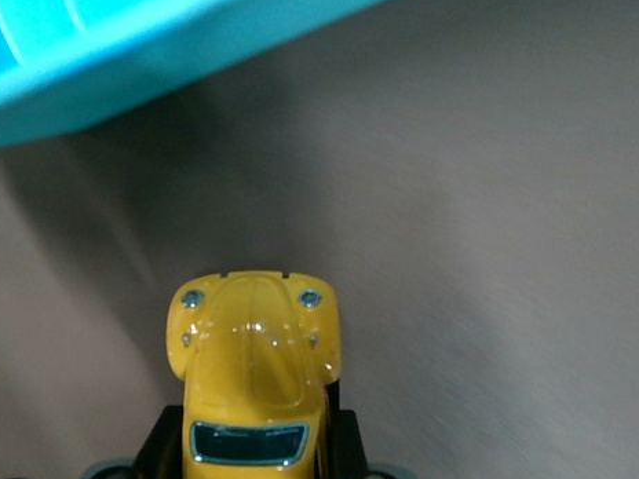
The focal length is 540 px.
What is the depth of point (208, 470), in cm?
13.3
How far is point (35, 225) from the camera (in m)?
0.18
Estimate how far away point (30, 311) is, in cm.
18.3
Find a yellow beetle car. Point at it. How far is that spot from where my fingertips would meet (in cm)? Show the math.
Where the fingertips would meet: pixel (258, 458), depth ≈ 16.4 cm
Yellow beetle car: pixel (252, 336), depth ≈ 14.1 cm
Forward = object depth - fingertip depth = 14.1 - 16.4 = -2.3 cm
Right of the fingertips ≈ 0.0 cm
Down from the fingertips ≈ -4.1 cm
Straight-line distance = sqrt(forward^2 + right^2 + down^2) = sqrt((-2.3)^2 + 0.0^2 + (-4.1)^2) = 4.7 cm
